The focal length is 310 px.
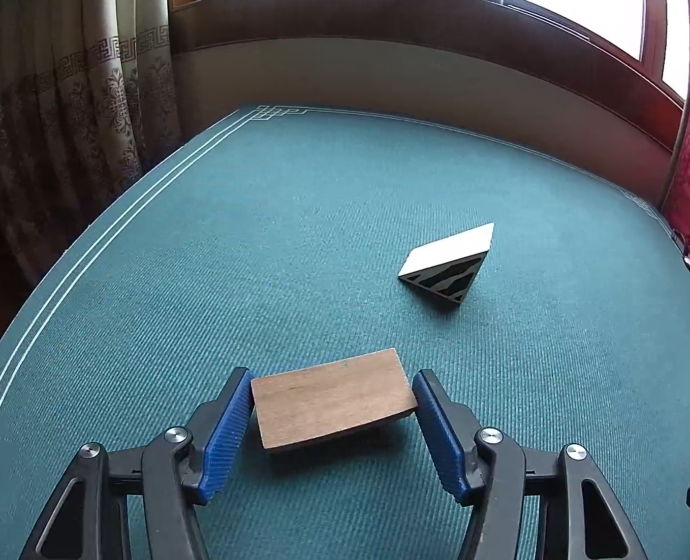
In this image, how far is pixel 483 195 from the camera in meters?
0.27

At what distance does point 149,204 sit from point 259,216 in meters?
0.11

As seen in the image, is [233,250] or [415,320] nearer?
[415,320]

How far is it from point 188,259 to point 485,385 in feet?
0.62

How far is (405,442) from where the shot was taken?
4.60 inches

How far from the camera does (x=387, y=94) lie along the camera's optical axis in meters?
0.45

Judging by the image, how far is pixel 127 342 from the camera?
0.449ft

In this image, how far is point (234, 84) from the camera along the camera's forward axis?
47.9 cm

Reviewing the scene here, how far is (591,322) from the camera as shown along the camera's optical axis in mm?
167

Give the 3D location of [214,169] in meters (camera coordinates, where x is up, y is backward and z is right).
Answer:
(0.110, -0.275, -0.127)

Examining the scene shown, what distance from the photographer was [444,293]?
17.3 centimetres

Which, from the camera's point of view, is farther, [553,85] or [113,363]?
[553,85]

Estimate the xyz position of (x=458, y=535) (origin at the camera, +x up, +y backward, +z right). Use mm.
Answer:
(-101, -87, 47)

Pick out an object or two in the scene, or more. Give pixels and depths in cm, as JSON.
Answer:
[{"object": "smooth brown wooden block", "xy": [334, 404], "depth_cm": 10.5}, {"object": "wedge block", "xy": [448, 265], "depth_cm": 16.1}, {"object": "matt teal tabletop", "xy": [281, 252], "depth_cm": 19.3}]

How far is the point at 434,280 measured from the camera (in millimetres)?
171

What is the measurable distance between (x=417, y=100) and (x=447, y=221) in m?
0.34

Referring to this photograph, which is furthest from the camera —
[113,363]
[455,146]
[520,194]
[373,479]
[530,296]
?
[455,146]

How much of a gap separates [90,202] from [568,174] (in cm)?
98.5
